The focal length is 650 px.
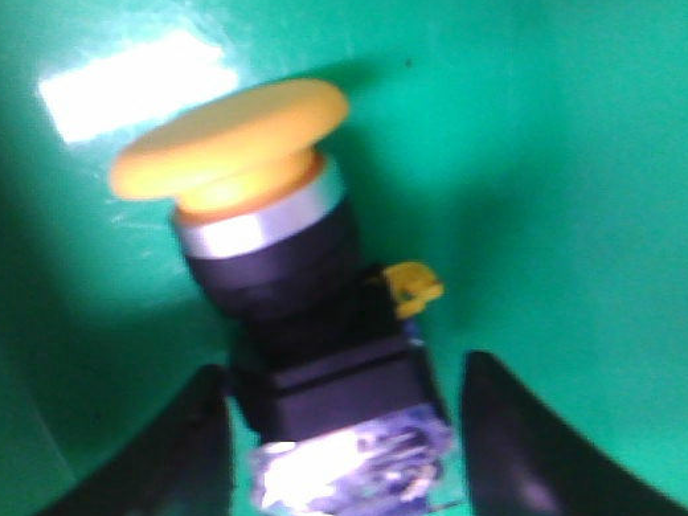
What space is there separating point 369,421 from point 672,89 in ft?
0.264

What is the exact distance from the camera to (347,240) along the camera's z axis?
100mm

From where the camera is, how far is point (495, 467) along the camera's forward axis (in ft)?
0.303

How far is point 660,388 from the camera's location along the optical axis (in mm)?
141

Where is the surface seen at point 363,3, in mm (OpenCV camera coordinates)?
(3, -43, 108)

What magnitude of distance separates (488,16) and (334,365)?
0.213 feet

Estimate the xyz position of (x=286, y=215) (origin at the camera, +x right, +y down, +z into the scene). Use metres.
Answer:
(-0.008, -0.006, 0.092)

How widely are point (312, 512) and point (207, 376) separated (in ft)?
0.093

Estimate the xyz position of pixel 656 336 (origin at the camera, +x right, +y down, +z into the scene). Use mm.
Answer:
(65, 16, 135)

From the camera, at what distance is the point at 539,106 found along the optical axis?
116 millimetres

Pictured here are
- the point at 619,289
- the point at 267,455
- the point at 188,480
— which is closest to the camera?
the point at 188,480

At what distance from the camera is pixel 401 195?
0.120 m

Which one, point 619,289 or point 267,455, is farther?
point 619,289

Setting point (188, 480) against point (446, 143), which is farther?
point (446, 143)

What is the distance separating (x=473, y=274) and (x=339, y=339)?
0.038 m

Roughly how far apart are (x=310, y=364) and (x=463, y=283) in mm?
42

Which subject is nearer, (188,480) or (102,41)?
(188,480)

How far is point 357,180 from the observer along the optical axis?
0.118 meters

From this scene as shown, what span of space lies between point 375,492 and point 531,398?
0.100 feet

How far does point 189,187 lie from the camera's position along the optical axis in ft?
0.296

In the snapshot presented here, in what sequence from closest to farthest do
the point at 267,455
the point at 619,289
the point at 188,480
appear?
the point at 188,480, the point at 267,455, the point at 619,289

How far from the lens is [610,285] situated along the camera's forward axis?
0.130m

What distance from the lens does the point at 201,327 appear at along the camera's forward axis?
0.409ft
